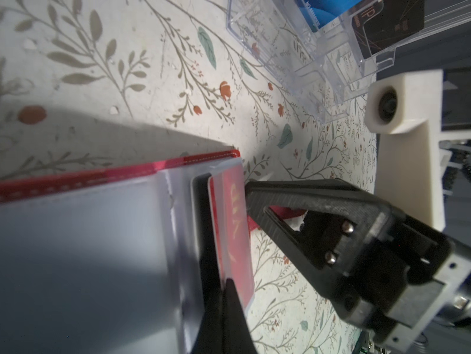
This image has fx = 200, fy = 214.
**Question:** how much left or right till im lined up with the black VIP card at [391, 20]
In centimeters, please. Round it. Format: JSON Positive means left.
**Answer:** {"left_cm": -17}

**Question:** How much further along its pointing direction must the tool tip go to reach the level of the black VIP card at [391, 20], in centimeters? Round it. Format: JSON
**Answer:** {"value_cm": 17}

